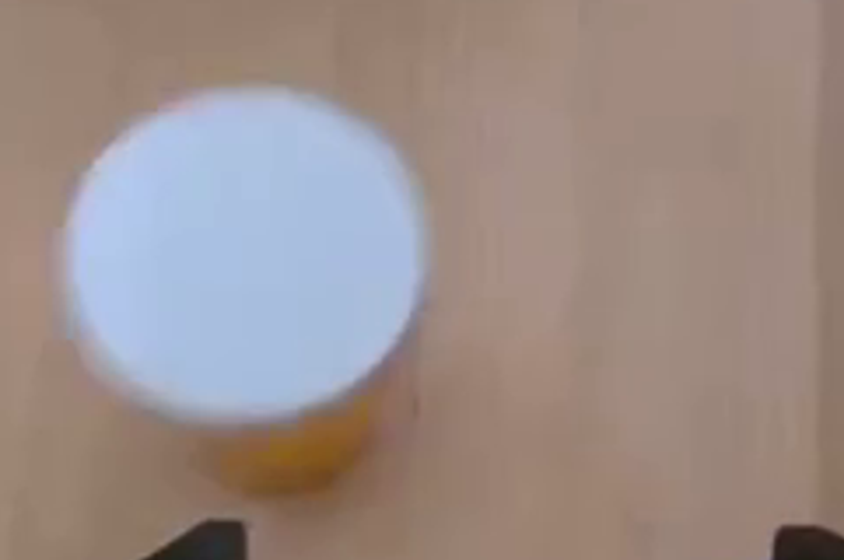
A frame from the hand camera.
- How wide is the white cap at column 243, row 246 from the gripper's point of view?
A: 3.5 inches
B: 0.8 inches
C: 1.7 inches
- C: 1.7 inches
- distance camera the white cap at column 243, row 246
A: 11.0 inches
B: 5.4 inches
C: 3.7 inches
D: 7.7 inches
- B: 5.4 inches
